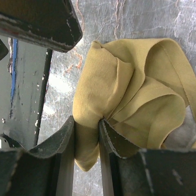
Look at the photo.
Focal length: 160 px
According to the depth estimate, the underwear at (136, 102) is 4.7 inches from the camera.
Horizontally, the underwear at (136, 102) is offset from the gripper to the right.
